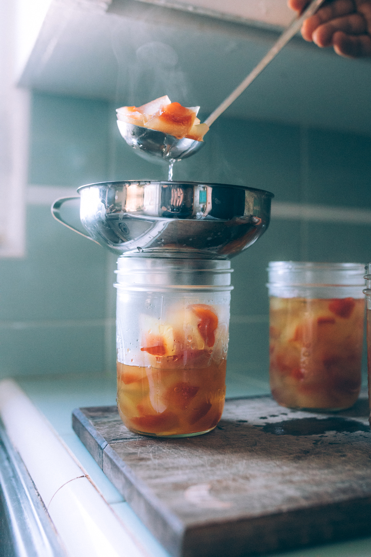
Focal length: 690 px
Give me a length estimate for the jar rim seen at (315, 266).
Options: 122 mm | 186 mm | 52 mm | 80 mm

80 mm

Looking at the glass mason jar seen at (172, 344), how wide is it?
Options: 162 mm | 79 mm

79 mm

Find the depth of the jar rim seen at (315, 266).
Options: 887 mm | 576 mm

576 mm

